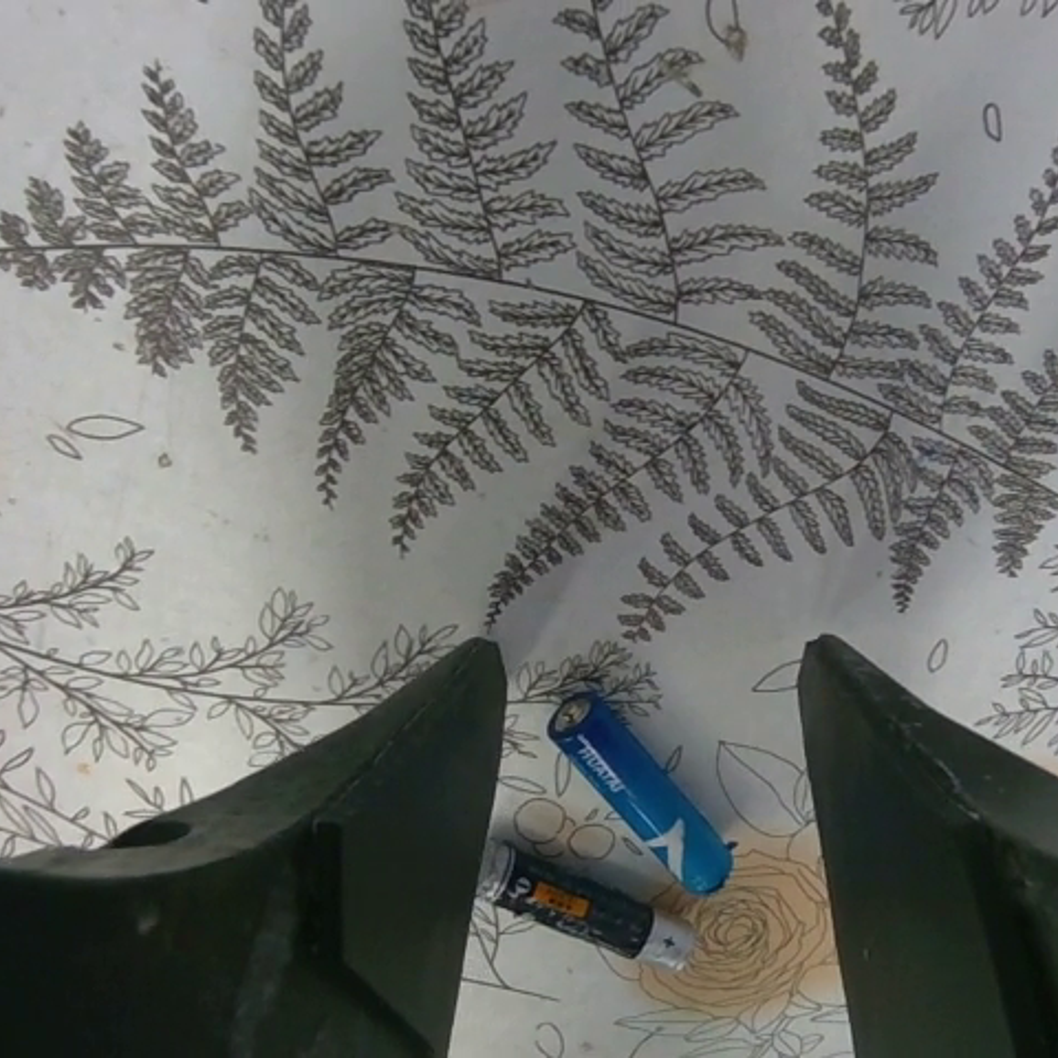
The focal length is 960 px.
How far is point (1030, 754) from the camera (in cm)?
17.5
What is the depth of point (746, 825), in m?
0.172
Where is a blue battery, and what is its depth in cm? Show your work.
Pixel: (589, 737)
Endpoints: (564, 704), (720, 887)
Size in pixels = sqrt((720 - 564)**2 + (887 - 704)**2) = 240 px
Real size ~ 4.2 cm
Distance from the camera = focal length * real size / size in pixels = 960 * 4.2 / 240 = 16.8 cm
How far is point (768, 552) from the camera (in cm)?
15.0
